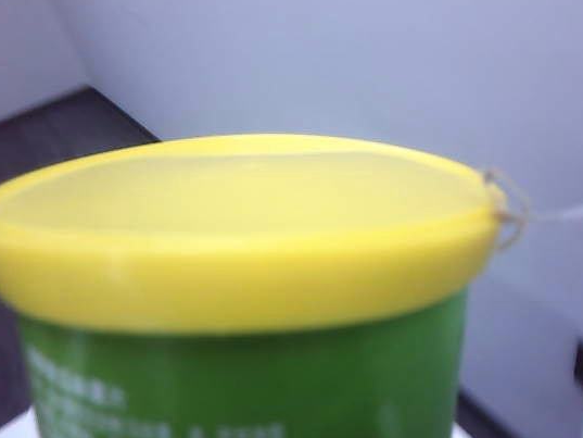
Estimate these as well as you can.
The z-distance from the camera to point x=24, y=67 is 2.336 metres.
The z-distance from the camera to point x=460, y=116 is 0.643 metres.
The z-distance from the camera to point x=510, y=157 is 0.611 metres.
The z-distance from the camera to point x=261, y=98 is 1.056 metres.
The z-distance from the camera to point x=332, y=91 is 0.841 metres.
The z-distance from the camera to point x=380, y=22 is 0.674 metres.
